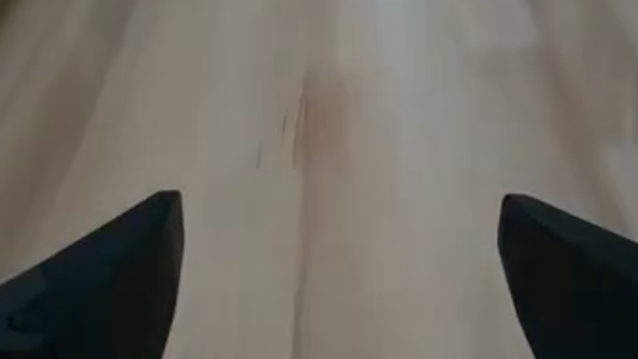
How far are the surface at (42, 204) and the surface at (232, 295) from each other? -> Going straight from the surface at (42, 204) to the surface at (232, 295) covers 4.1 in.
Estimate the distance between the camera and the surface at (547, 196). -> The estimated depth of the surface at (547, 196) from the camera is 10.9 in.
Less than 5 in from the camera: is that where the surface at (130, 177) is? -> No.
Which object, the surface at (42, 204) or the surface at (27, 82), has more distance to the camera? -> Of the two, the surface at (42, 204) and the surface at (27, 82), the farther is the surface at (27, 82).
Length of the straight line joining the surface at (576, 162) and the surface at (547, 196)? -> A string stretched from the surface at (576, 162) to the surface at (547, 196) would measure 1.1 in.
